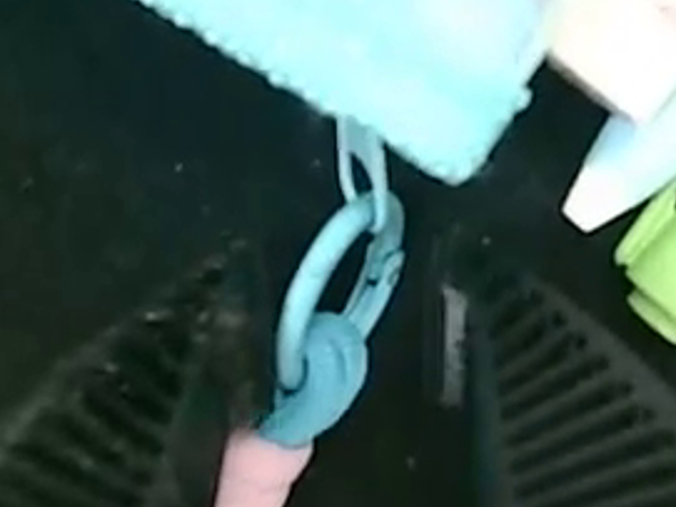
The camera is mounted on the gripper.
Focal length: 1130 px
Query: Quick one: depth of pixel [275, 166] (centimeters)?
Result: Roughly 13.0 cm from the viewpoint.
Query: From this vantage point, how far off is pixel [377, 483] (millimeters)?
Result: Roughly 145 mm from the viewpoint.
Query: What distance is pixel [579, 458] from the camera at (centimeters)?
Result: The depth is 9.9 cm.
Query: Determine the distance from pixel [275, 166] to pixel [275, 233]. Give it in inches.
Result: My estimate is 0.3 in.
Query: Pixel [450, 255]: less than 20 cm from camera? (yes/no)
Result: yes
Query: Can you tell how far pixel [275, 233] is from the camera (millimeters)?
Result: 133 mm or so.
